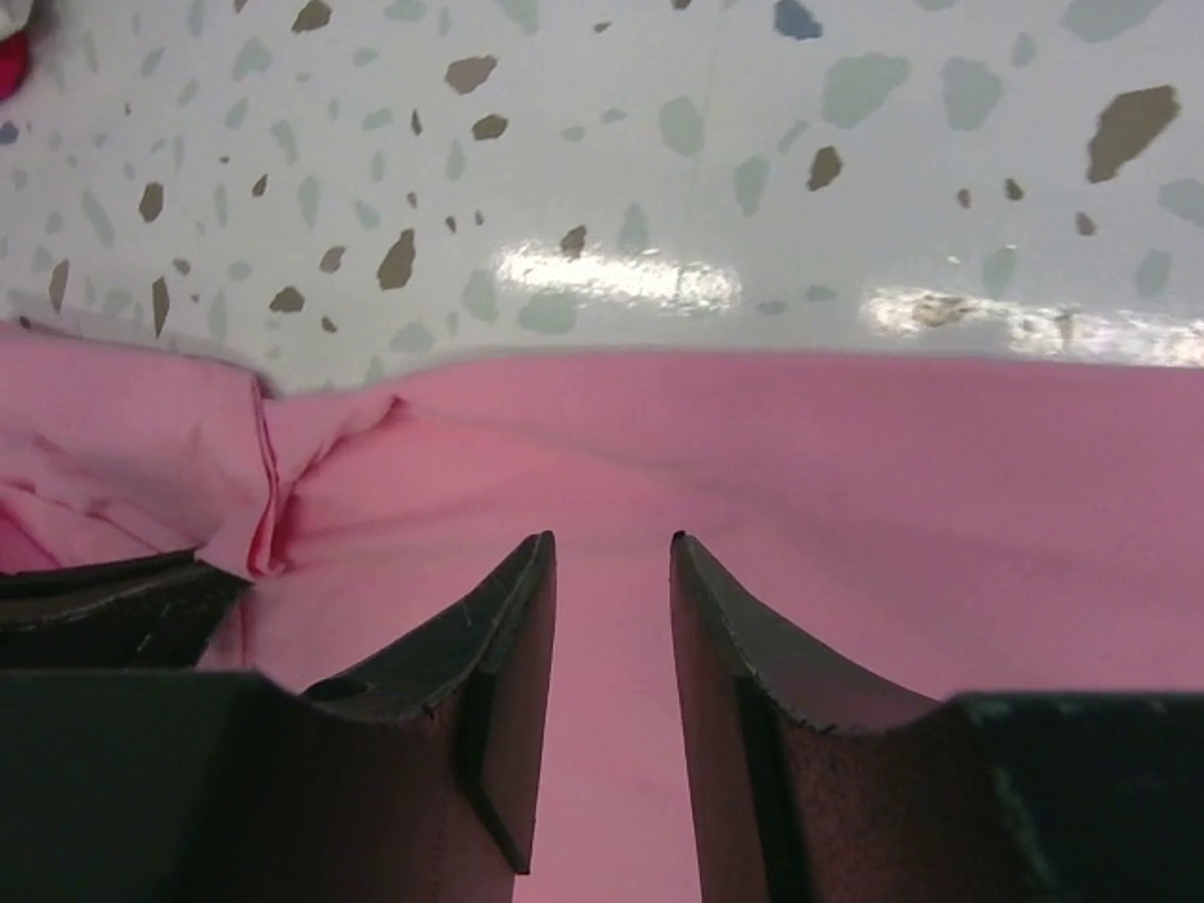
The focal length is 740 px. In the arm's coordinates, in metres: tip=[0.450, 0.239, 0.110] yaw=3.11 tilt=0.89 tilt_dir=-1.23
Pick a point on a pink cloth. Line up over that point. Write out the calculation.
Pink cloth: pixel (967, 522)
Spot straight below the gripper: (734, 501)
Error right in the picture: about 0.068 m
Error up in the picture: about -0.003 m
Picture right, in the arm's axes = (cos(yaw), sin(yaw)) = (cos(3.11), sin(3.11)) = (-1.000, 0.032)
Picture up, in the arm's axes = (-sin(yaw), cos(yaw)) = (-0.032, -1.000)
Move = error right * picture right + error up * picture up = 0.068 * (-1.000, 0.032) + (-0.003) * (-0.032, -1.000) = (-0.068, 0.005) m
Target = tip + move = (0.450, 0.239) + (-0.068, 0.005) = (0.382, 0.244) m
Distance to move = sqrt((-0.068)^2 + 0.005^2) = 0.068 m
Already lined up (within 0.02 m)? 0.068 >= 0.02, so no
